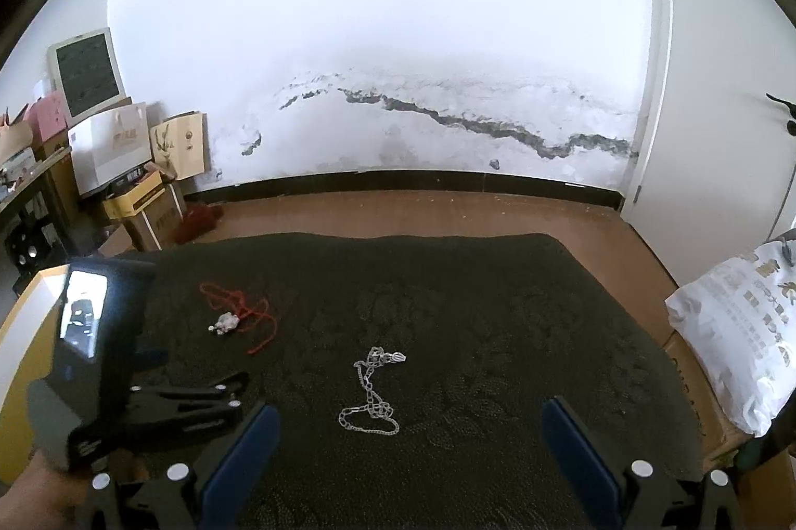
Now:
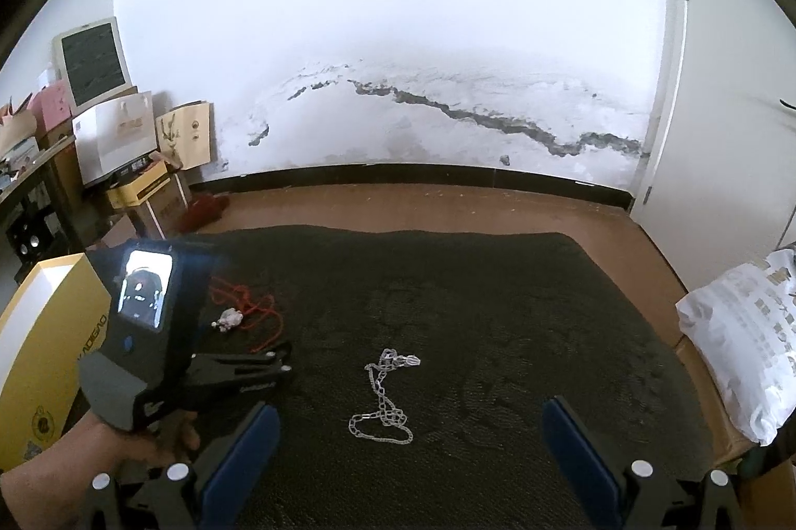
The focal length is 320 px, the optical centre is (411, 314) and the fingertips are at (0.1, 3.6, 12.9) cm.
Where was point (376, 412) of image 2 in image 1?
[364, 405]
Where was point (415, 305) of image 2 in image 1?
[402, 306]
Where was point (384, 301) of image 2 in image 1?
[373, 303]
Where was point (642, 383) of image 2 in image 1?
[624, 374]
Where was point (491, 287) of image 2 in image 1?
[475, 287]
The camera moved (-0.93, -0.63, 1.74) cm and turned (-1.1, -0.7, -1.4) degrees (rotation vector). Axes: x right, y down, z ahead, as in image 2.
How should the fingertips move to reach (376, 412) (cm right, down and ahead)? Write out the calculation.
Same point in image 1: (364, 405)
Lens distortion: small
Without the rotation = (364, 405) rotated by (1.1, 0.7, 1.4) degrees = (366, 397)
Shift in y = 397 - 412 = -15 px
Pixels from centre = 397 - 314 = 83 px
Depth = (focal length * move down - pixels from centre * move ahead) / shift = (320 * (-0.63) - 83 * 1.74) / (-15) = (-201.6 - 144.42) / (-15) = -346.02 / (-15) = 23.1 cm
Right of the camera: about -2.6 cm
Down from the camera: about 7.4 cm
From the fingertips = (right, down, depth) - fingertips = (-2.6, 7.4, 23.1) - (0.1, 3.6, 12.9) = (-2.7, 3.8, 10.2) cm
If I closed now, would that point be between the fingertips? no
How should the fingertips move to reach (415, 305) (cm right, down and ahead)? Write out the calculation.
Same point in image 1: (402, 306)
Lens distortion: small
Without the rotation = (402, 306) rotated by (1.1, 0.7, 1.4) degrees = (406, 300)
Shift in x = 406 - 415 = -9 px, too small to triangulate
Depth: about 31.8 cm
Right of the camera = (x - centre x) * depth / focal length = (415 - 411) * 31.8 / 320 = 0.4 cm
Down from the camera = (y - centre y) * depth / focal length = (305 - 314) * 31.8 / 320 = -0.9 cm
From the fingertips = (right, down, depth) - fingertips = (0.4, -0.9, 31.8) - (0.1, 3.6, 12.9) = (0.3, -4.5, 18.9) cm
If I closed now, would that point be between the fingertips? no
